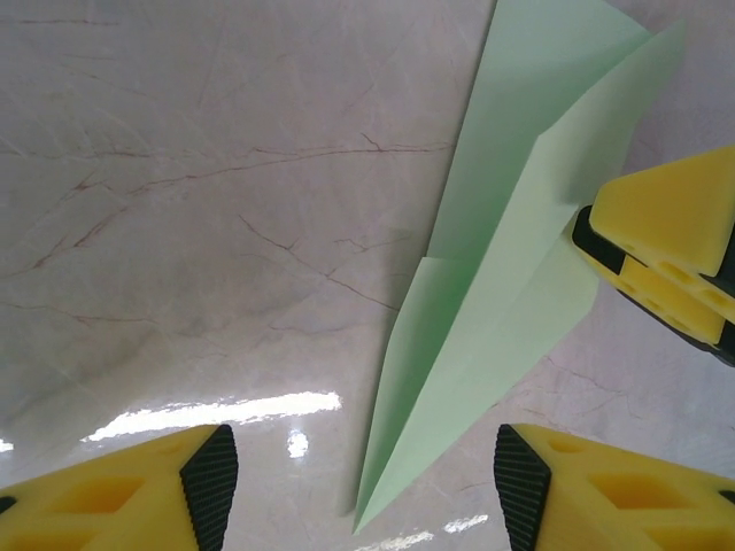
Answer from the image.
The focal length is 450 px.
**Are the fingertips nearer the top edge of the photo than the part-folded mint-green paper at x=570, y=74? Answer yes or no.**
no

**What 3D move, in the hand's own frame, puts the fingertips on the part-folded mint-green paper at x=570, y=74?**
right by 7.7 centimetres, then up by 6.7 centimetres, then forward by 11.5 centimetres

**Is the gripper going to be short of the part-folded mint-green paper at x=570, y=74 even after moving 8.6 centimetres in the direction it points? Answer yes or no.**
yes

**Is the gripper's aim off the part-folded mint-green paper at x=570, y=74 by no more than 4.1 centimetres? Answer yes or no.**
no

